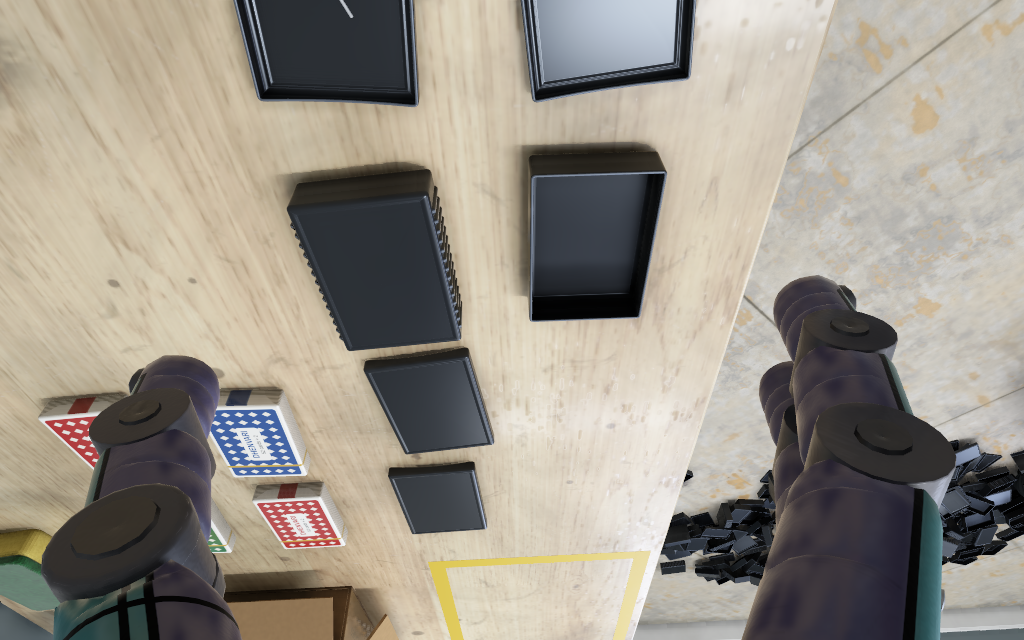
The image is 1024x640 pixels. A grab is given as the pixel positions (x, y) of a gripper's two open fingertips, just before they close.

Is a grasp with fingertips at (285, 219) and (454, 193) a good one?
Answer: Yes

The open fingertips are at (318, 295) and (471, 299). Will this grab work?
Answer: Yes

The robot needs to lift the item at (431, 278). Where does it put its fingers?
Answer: [[305, 268], [467, 252]]

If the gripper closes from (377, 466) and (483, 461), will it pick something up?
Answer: No

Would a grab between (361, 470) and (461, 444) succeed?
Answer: No

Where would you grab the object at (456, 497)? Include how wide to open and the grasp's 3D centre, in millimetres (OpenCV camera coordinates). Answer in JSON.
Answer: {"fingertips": [[389, 500], [493, 493]], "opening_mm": 90, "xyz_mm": [-60, 152, 504]}

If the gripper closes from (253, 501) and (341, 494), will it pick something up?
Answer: Yes

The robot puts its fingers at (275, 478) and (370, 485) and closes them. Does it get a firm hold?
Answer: No

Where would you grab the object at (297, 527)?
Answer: [[248, 493], [341, 498]]

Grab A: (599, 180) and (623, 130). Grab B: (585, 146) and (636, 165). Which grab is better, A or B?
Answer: A

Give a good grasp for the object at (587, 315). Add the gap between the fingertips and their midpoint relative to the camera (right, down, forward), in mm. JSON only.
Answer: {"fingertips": [[507, 238], [667, 233]], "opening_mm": 86, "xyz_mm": [41, -45, 316]}

